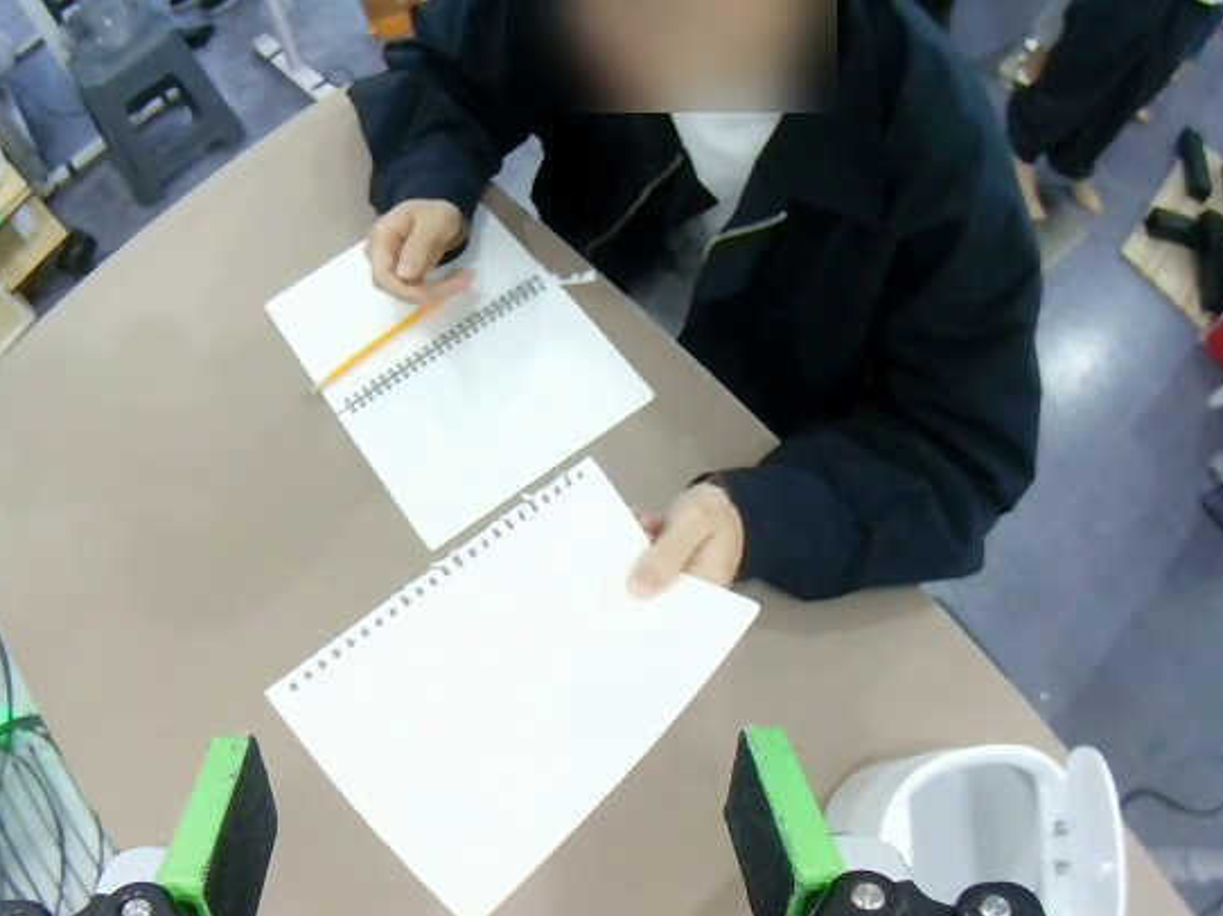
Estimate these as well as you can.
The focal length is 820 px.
Question: Tell me how wide the paper is.
a. 27.7 cm
b. 40.7 cm
c. 18.8 cm
Answer: a.

Question: Find the depth of the paper.
a. 57.7 cm
b. 38.3 cm
Answer: a.

